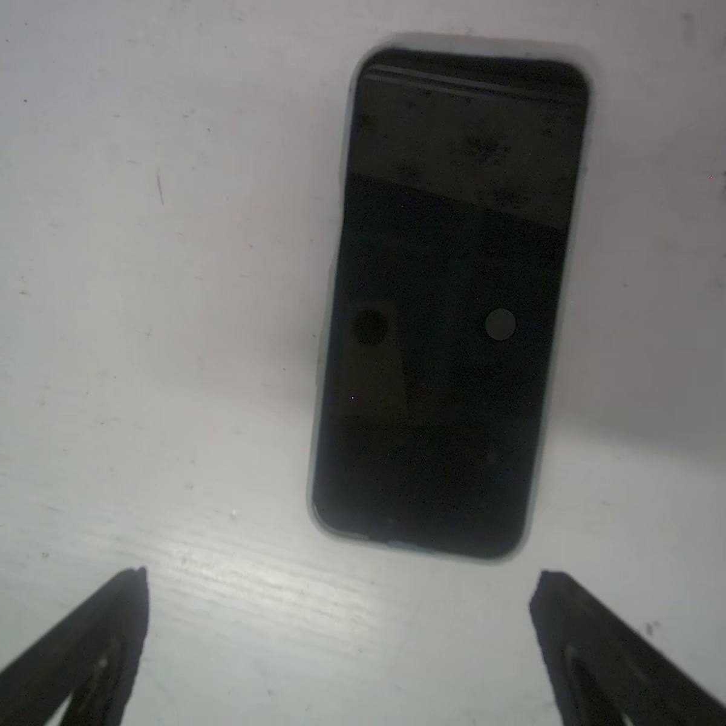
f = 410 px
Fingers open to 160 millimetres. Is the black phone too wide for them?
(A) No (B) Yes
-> (A)
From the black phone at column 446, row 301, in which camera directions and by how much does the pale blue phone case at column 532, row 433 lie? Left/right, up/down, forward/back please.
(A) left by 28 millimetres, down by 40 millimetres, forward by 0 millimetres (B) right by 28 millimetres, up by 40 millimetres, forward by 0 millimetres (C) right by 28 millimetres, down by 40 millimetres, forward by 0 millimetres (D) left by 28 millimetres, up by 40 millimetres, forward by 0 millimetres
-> (C)
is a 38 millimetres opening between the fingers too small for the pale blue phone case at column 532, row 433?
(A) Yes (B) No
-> (A)
